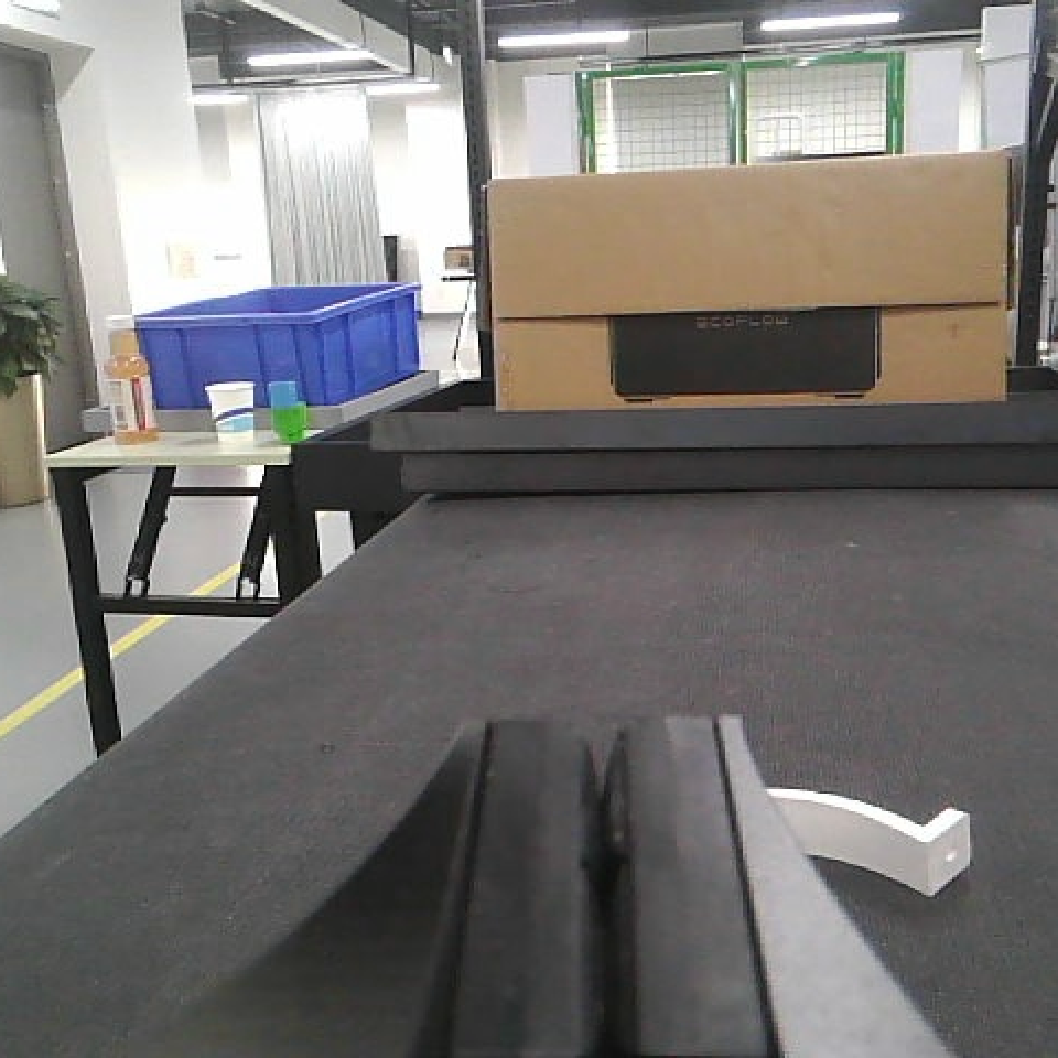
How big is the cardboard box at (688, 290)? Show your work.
Real span ~ 48.3 cm
Edges: (494, 300), (1007, 275)
Apparent span = sqrt((1007 - 494)**2 + (300 - 275)**2) = 514 px
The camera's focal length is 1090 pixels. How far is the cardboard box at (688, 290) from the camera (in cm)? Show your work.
Distance = focal length * real span / apparent span = 1090 * 48.3 / 514 = 102.4 cm
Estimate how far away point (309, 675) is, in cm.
65.5
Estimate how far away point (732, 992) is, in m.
0.07
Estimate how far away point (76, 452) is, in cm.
173.6
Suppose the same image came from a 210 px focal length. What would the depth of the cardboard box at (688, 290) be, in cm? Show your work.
Distance = focal length * real span / apparent span = 210 * 48.3 / 514 = 19.7 cm
